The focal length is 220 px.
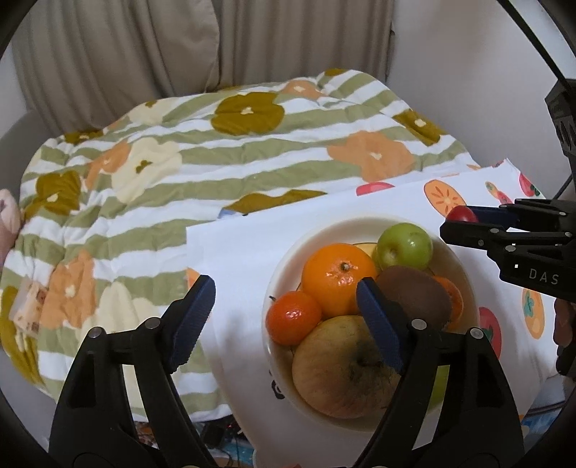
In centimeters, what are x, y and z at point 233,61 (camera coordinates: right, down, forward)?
(-25.7, -77.3, 84.7)

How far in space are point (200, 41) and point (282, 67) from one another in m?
0.50

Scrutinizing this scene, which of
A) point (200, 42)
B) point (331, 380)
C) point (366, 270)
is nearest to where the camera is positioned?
point (331, 380)

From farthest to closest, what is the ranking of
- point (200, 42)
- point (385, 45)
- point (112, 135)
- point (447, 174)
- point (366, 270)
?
point (385, 45)
point (112, 135)
point (200, 42)
point (447, 174)
point (366, 270)

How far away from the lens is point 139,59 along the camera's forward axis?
645mm

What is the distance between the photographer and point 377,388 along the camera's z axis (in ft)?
0.29

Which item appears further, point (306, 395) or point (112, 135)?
point (112, 135)

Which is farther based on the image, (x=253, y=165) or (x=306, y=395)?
(x=253, y=165)

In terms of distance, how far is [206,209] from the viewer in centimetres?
50.5

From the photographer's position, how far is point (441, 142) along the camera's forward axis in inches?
25.65

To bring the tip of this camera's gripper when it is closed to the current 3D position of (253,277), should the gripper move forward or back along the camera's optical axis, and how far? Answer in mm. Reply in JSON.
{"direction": "forward", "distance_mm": 71}

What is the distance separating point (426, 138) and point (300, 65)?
78.7 cm

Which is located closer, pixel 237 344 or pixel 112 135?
pixel 237 344

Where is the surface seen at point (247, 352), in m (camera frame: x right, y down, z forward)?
(-0.032, 0.109, 0.158)

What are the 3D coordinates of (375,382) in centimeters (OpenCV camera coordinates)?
(4.9, 8.9, 9.1)

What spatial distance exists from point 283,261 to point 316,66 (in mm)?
1274

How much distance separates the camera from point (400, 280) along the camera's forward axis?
129 mm

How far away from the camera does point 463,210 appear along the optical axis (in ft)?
0.46

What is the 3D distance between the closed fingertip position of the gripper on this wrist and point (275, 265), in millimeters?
81

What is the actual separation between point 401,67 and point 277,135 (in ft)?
3.32

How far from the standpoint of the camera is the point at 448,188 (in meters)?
0.28

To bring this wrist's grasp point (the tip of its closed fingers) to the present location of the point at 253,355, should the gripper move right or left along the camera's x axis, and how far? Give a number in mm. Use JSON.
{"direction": "left", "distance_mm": 26}

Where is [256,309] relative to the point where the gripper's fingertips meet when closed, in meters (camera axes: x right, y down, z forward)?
(-0.025, 0.044, 0.052)

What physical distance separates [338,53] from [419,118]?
0.65 m

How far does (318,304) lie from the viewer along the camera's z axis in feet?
0.47

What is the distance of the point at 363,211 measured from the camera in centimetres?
25.7
